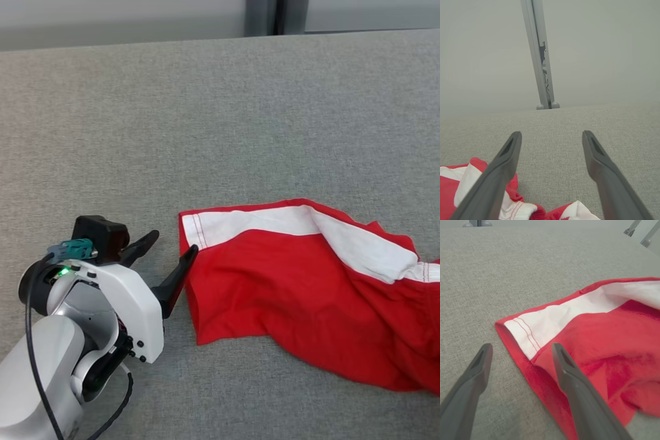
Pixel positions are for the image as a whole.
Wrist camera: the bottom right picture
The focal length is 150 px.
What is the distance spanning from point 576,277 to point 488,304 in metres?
0.16

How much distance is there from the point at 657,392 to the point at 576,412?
113mm

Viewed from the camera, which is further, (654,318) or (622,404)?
(654,318)

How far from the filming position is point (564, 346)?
136 millimetres

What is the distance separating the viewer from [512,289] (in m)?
0.18

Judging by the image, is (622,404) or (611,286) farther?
(611,286)

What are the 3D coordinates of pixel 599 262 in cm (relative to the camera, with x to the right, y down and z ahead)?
(9.4, -12.9, 30.7)

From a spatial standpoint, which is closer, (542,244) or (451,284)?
(451,284)

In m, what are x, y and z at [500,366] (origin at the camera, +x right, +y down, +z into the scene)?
(-0.043, 0.032, 0.124)

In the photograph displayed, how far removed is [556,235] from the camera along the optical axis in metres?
0.31

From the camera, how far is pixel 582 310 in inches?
6.76

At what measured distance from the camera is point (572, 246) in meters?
0.30

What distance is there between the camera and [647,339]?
144 millimetres

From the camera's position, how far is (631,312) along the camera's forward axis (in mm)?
174

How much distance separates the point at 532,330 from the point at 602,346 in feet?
0.20

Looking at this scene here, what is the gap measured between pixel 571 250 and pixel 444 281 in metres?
0.23

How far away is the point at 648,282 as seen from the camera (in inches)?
6.46
